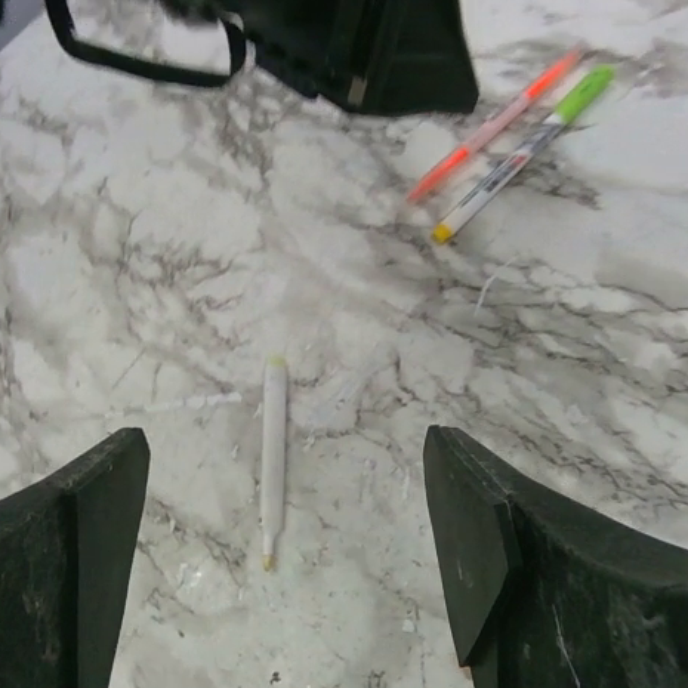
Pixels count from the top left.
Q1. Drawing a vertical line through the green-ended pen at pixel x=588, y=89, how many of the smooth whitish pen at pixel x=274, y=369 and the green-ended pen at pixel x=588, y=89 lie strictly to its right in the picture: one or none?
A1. None.

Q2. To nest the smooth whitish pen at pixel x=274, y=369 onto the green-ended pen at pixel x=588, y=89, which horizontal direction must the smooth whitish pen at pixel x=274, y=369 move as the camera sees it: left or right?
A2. Right.

